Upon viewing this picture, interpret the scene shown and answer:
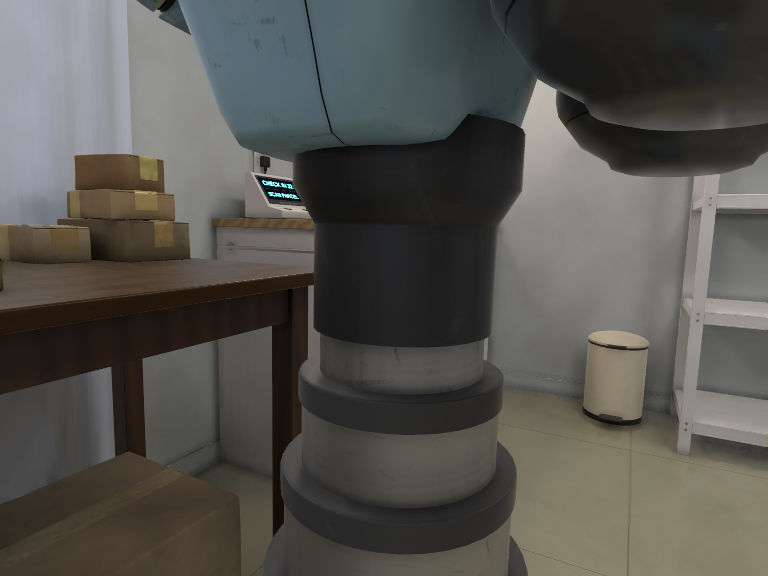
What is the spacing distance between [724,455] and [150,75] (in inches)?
93.32

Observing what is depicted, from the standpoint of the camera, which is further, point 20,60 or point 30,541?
point 20,60

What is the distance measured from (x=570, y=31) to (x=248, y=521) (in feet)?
4.913

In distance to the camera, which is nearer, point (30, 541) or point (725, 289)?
point (30, 541)

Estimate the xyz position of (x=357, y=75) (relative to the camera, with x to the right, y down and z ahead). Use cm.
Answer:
(-1.0, -8.3, 19.0)

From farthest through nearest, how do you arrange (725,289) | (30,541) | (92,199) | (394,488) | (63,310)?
(725,289), (92,199), (30,541), (63,310), (394,488)

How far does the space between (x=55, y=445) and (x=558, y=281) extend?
2.140 m

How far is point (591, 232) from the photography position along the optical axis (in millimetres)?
2345

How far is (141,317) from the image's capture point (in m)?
0.623

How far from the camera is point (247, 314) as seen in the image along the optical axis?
2.611 feet

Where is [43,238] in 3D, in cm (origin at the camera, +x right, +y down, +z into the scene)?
(-61.6, -9.0, 87.5)

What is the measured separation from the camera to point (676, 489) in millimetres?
1595

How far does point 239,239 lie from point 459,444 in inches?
56.17

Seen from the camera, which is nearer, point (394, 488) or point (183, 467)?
point (394, 488)

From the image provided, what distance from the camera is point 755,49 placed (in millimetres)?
111

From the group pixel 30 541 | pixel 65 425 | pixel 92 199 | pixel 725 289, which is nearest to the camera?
pixel 30 541

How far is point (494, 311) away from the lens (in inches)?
102.48

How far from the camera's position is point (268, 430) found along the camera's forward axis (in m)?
1.583

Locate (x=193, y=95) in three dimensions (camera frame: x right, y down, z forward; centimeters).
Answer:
(-58.8, -59.4, 149.3)

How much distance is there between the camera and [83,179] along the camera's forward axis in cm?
102.8

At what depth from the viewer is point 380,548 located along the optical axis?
23.2 cm

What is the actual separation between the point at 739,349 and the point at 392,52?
250.9cm

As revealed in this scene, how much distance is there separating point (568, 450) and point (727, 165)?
71.69 inches
